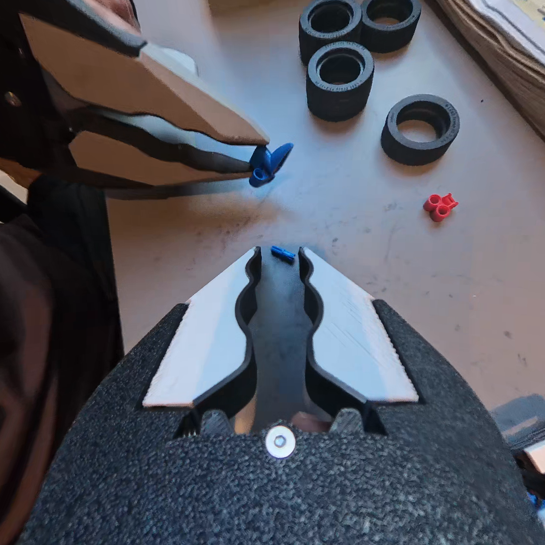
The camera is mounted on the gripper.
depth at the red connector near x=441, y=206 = 5.8 inches.
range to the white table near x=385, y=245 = 6.0 inches.
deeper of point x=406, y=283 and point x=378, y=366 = Point x=406, y=283.
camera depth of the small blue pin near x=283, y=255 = 6.2 inches.
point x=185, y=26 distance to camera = 9.1 inches.
